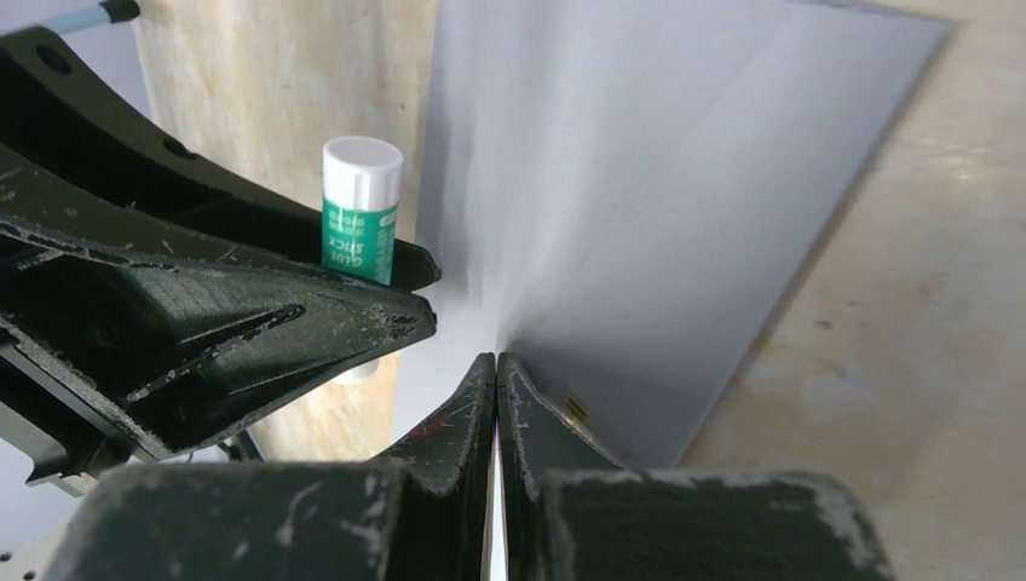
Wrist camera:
[INFO] the small glue stick real width: 0.02 meters
[INFO] the small glue stick depth from viewpoint: 0.13 meters
